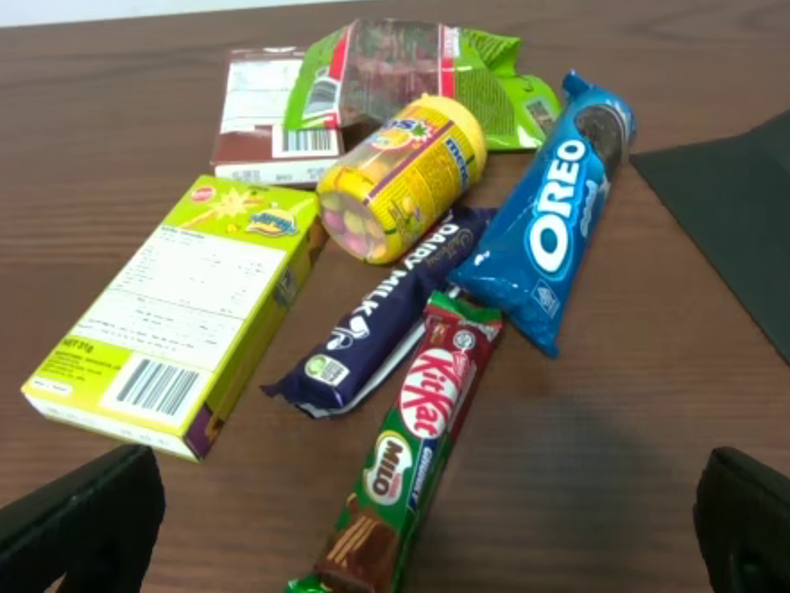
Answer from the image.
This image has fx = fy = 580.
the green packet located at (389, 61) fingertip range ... 35 cm
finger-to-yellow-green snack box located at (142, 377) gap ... 18 cm
